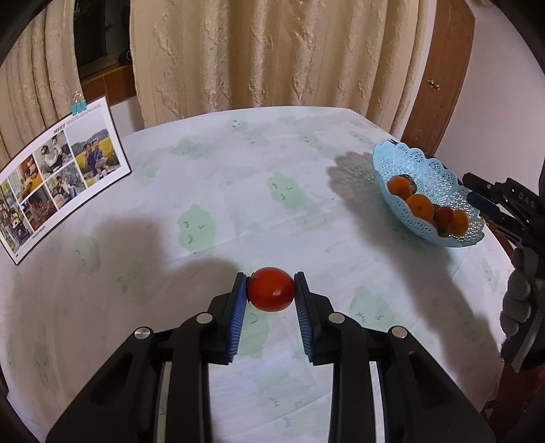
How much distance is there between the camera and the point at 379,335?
70 mm

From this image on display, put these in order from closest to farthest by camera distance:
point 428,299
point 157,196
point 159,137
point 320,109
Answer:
point 428,299, point 157,196, point 159,137, point 320,109

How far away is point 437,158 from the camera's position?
178.5 centimetres

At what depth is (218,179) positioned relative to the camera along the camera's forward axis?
0.28m

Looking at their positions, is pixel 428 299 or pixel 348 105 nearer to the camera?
pixel 428 299

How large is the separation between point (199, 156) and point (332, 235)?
234 millimetres

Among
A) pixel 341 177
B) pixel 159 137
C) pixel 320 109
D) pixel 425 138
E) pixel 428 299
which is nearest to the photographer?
pixel 428 299

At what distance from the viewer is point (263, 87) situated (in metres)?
0.63

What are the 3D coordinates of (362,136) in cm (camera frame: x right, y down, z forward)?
(20.9, -20.0, 41.3)

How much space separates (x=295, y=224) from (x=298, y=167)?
4.46 inches

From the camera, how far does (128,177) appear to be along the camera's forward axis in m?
0.27

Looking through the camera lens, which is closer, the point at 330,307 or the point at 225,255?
the point at 330,307

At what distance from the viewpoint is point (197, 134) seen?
0.35m

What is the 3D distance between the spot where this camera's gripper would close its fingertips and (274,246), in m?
0.09

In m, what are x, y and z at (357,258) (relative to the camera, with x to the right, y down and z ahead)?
(0.093, 0.036, 0.209)

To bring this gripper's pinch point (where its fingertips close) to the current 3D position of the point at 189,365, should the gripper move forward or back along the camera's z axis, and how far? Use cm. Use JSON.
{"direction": "back", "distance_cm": 7.8}

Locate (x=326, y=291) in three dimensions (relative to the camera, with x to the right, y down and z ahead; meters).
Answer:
(0.052, 0.062, 0.185)

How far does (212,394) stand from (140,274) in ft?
0.44

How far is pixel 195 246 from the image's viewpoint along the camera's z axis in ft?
0.68

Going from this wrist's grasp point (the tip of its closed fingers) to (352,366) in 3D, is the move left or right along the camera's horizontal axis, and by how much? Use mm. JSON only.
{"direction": "right", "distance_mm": 26}

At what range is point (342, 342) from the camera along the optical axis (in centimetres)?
6.3

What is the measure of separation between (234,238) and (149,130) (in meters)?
0.30

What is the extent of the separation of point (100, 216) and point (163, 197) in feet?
0.34

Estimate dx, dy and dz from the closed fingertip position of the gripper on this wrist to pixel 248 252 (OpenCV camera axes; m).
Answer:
(-0.022, -0.007, 0.077)

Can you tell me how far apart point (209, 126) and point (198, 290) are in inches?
12.63

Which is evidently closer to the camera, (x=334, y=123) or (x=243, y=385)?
(x=243, y=385)

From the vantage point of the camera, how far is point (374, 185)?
0.976 ft
